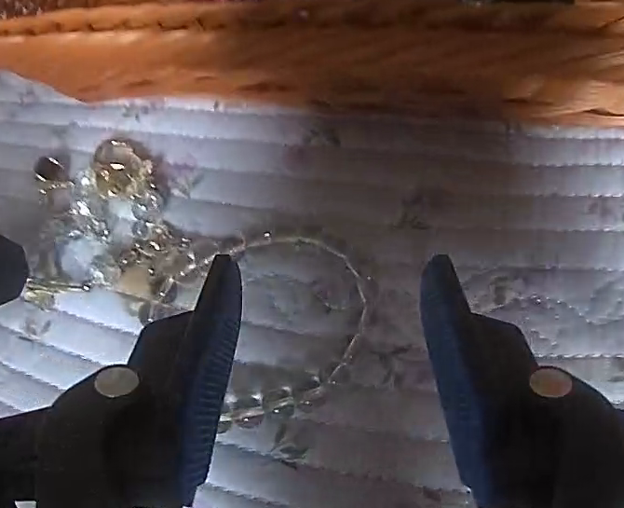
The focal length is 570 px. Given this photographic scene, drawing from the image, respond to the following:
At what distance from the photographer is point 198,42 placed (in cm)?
11.3

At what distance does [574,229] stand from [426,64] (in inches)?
2.54

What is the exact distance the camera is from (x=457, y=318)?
99 millimetres

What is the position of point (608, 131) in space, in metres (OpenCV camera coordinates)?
(0.084, -0.032, 0.145)

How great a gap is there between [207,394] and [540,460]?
2.06 inches

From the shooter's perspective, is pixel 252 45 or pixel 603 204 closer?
pixel 252 45

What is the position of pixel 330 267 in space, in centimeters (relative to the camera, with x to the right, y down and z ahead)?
(0.5, 0.3, 14.9)

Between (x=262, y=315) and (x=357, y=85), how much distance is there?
65mm

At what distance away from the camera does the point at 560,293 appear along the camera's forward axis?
0.130m

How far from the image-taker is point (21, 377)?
0.151 m

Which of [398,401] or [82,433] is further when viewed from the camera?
[398,401]

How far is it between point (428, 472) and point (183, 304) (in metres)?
0.077

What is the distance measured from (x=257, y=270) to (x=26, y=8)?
13.8cm

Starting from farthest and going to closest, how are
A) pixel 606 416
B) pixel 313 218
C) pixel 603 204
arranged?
pixel 313 218 → pixel 603 204 → pixel 606 416

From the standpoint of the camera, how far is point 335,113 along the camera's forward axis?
0.171 meters

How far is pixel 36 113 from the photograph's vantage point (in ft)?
0.672

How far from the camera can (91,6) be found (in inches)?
8.25

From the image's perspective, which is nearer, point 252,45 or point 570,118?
point 252,45

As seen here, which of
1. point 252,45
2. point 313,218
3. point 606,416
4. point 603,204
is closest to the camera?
point 606,416

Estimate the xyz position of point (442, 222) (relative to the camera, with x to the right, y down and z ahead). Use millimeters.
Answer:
(34, -8, 147)

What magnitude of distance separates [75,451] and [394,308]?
87 millimetres

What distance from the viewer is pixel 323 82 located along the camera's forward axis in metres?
0.148

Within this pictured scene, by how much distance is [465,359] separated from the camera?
0.293 feet
